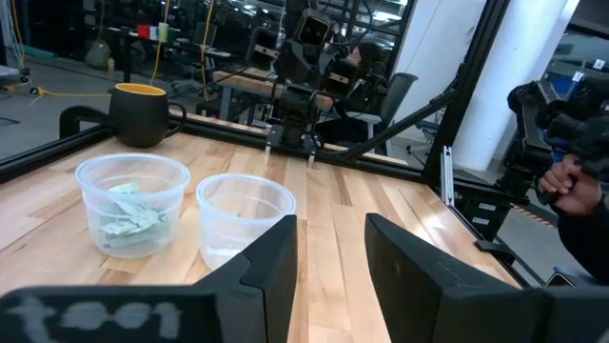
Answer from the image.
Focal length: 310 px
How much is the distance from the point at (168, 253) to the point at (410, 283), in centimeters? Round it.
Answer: 32 centimeters
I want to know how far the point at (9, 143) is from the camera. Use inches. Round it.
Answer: 82 inches
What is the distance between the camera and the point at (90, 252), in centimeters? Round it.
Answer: 31 centimeters
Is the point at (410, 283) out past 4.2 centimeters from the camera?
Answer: yes
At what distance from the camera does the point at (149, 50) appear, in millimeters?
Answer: 3587 millimeters
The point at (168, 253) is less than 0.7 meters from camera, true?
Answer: yes
